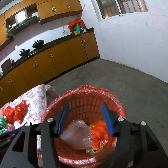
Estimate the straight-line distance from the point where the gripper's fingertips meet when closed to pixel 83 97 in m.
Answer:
0.206

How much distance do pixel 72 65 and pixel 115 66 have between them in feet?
3.211

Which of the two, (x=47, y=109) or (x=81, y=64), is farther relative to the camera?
(x=81, y=64)

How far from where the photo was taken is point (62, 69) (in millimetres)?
1762

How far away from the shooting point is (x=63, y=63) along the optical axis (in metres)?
1.724

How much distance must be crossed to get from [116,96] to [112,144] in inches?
32.65

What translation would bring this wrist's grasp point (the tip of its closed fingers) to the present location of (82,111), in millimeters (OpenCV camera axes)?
(-11, 102, 250)

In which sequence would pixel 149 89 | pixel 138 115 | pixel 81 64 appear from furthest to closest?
pixel 81 64 → pixel 149 89 → pixel 138 115

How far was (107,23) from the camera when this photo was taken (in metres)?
1.189

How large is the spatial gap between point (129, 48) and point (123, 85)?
0.686 m

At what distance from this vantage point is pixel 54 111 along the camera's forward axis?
29.4cm

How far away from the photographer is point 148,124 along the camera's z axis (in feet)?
1.535

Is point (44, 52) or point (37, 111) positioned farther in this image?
point (44, 52)

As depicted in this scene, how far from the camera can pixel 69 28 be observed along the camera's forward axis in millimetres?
1830

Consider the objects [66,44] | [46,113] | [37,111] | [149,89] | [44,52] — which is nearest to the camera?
[46,113]

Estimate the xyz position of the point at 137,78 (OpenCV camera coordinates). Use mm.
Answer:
(810, -89, 1011)

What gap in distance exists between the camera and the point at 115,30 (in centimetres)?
115.9

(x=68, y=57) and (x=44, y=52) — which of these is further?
(x=68, y=57)

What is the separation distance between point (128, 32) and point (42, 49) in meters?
1.642

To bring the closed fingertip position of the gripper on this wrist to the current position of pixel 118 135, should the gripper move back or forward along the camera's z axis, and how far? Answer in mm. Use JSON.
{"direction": "back", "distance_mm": 71}

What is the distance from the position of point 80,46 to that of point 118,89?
131.8 centimetres

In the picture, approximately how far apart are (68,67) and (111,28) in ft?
4.172

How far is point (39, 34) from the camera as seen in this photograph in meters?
1.589

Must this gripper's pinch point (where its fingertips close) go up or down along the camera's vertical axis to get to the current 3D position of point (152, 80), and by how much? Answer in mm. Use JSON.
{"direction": "up", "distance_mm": 81}

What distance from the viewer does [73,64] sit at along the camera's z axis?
6.003 ft

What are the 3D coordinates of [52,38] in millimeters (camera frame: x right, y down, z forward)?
(-868, -1242, 1809)

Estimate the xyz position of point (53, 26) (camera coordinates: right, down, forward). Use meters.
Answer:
(-0.861, -1.578, 1.661)
